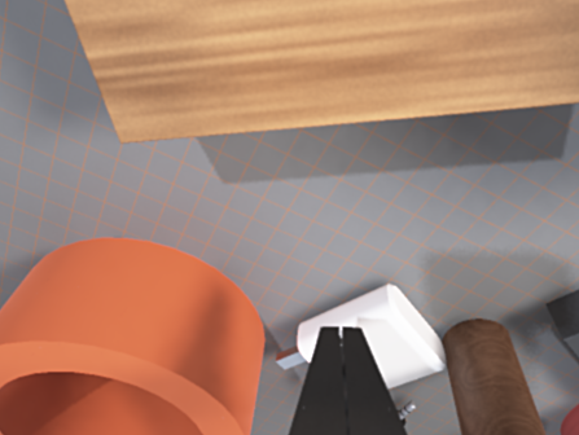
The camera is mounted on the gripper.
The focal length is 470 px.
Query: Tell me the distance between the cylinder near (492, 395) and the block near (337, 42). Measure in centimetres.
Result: 13.0 cm
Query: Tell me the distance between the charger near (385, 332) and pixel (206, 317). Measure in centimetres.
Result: 6.5 cm
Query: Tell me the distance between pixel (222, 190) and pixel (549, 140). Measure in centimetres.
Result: 10.5 cm
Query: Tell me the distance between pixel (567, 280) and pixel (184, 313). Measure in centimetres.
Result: 13.9 cm
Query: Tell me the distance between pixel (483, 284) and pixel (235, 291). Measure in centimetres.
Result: 9.5 cm
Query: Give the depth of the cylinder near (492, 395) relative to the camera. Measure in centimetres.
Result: 15.7 cm
